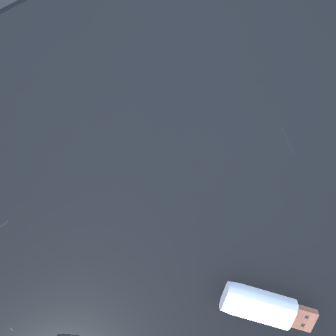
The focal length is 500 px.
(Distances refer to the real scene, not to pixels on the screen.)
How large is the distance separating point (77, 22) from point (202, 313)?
0.521ft

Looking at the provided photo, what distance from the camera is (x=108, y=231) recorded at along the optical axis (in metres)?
0.25

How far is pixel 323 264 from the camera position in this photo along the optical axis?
248mm

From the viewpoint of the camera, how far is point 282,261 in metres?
0.25

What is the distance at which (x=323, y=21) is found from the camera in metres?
0.21

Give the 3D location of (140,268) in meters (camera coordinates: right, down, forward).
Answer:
(-0.014, 0.052, 0.255)

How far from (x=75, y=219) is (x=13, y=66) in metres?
0.08

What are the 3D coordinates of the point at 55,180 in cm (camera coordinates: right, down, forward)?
(-5.4, 0.6, 24.1)

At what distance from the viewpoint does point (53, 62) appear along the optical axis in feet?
0.72

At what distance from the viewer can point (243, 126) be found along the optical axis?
22.6cm

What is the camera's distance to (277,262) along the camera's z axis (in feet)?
0.82

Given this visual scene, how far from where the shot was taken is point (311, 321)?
0.25m
